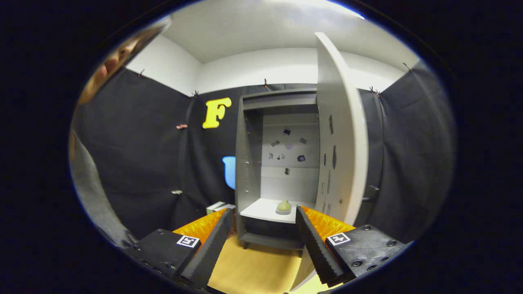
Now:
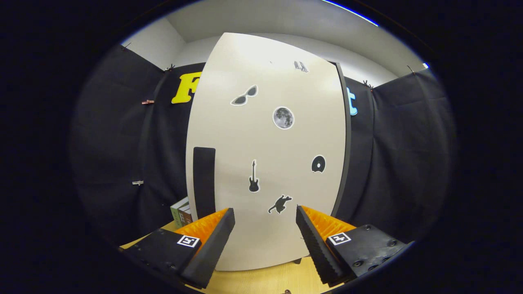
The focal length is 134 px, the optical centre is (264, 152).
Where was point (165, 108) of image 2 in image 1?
[198, 131]
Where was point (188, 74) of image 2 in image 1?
[212, 101]
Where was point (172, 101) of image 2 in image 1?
[203, 126]
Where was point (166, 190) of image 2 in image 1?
[200, 197]
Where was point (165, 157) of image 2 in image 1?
[202, 171]
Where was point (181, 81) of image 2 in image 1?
[207, 108]
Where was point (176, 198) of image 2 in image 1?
[209, 203]
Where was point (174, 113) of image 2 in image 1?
[206, 136]
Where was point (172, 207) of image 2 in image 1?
[209, 207]
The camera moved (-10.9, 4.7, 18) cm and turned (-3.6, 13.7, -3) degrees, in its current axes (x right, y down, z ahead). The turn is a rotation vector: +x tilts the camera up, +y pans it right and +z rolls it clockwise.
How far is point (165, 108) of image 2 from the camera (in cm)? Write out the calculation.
Match in image 1: (198, 131)
Lens distortion: too large to triangulate
Depth ≈ 69.3 cm
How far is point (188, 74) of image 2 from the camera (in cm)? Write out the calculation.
Match in image 1: (212, 101)
Lens distortion: too large to triangulate
Depth ≈ 69.7 cm
